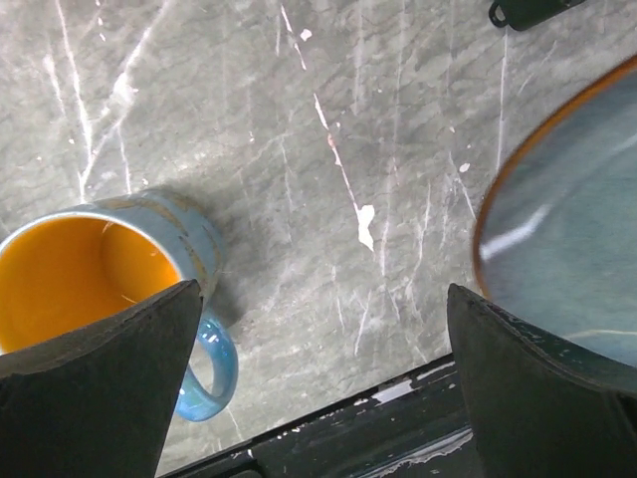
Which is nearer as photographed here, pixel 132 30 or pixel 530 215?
pixel 530 215

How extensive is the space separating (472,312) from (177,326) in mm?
86

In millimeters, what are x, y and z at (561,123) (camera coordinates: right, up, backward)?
(76, 36, -129)

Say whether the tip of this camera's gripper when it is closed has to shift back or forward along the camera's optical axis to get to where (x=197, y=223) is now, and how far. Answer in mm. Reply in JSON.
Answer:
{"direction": "forward", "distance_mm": 103}

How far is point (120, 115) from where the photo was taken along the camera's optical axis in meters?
0.28

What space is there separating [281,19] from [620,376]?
0.906 ft

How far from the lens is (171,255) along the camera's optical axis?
0.19 metres

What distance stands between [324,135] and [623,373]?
24.6cm

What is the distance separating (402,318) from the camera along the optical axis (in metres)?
0.32

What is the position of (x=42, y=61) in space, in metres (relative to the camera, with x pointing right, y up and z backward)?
(-0.169, 0.109, -0.269)

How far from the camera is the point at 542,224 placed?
0.17 m

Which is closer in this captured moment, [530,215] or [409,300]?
[530,215]

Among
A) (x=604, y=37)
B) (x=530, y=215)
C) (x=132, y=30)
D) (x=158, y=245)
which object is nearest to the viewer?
(x=530, y=215)

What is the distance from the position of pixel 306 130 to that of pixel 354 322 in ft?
0.47

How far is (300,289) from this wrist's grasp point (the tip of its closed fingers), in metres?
0.16

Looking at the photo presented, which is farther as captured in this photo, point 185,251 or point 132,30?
point 132,30

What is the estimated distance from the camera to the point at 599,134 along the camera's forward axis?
13.1 cm

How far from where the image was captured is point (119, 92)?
0.908 ft

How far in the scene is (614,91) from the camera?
117 mm

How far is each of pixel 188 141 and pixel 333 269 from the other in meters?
0.13

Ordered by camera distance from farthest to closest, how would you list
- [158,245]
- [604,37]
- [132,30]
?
[604,37] → [132,30] → [158,245]

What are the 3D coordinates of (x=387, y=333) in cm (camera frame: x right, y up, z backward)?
(5.3, -7.2, -32.5)

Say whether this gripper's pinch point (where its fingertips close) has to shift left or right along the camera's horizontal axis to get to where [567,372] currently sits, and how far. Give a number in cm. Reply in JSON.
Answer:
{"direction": "right", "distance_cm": 4.2}

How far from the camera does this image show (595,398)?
2.39 inches

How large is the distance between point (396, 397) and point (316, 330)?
87 millimetres

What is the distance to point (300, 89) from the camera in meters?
0.29

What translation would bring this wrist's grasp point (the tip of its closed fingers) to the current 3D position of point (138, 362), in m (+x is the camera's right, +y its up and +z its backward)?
(-0.045, -0.012, 0.043)
